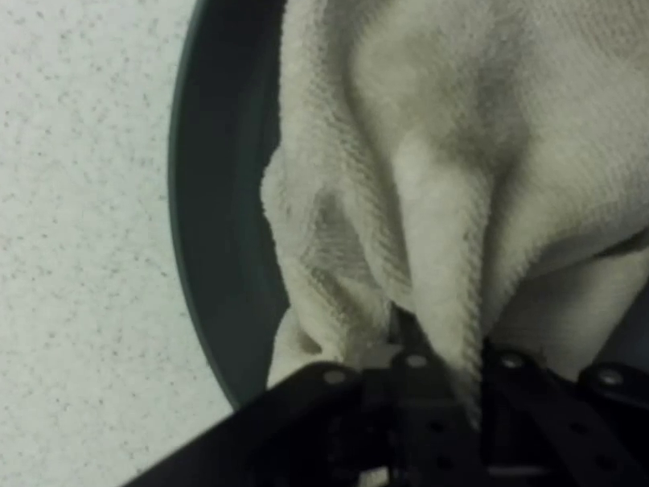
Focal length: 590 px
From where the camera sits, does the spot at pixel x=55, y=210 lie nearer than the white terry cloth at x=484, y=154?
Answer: nope
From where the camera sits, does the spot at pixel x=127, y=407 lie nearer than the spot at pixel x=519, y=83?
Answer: nope
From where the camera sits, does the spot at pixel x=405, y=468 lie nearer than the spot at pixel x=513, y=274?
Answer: yep
